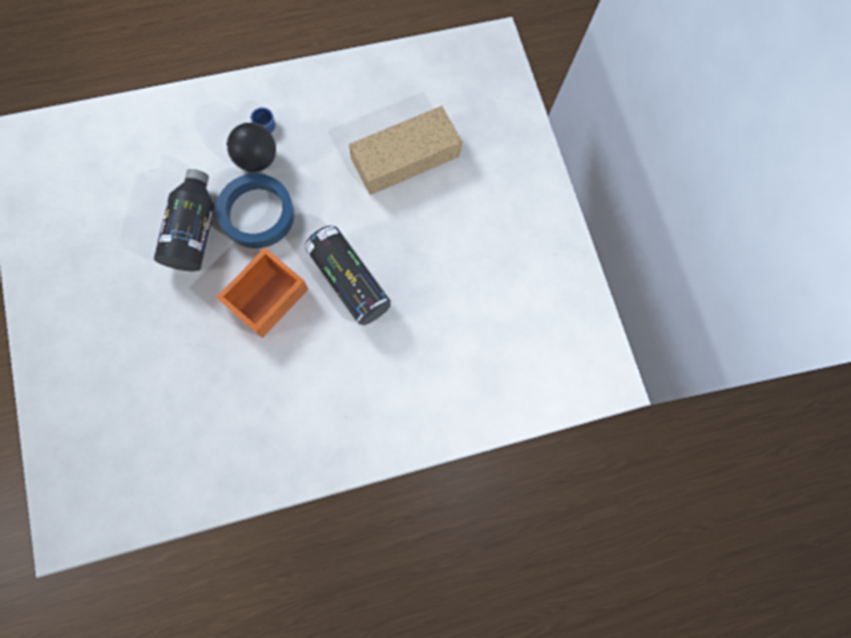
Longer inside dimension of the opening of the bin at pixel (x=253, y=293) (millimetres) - 78 millimeters
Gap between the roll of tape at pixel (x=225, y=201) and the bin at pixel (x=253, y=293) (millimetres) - 17 millimeters
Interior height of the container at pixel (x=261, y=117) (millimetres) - 18 millimeters
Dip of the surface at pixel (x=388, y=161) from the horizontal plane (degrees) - 0°
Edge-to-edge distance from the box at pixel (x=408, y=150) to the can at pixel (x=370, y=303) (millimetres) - 74 millimeters
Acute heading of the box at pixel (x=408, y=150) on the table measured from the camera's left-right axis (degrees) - 27°
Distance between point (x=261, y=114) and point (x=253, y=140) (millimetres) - 97 millimeters
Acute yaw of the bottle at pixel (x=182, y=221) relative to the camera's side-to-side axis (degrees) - 84°
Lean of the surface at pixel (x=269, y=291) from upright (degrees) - 90°
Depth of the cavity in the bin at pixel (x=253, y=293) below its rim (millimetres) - 35 millimeters
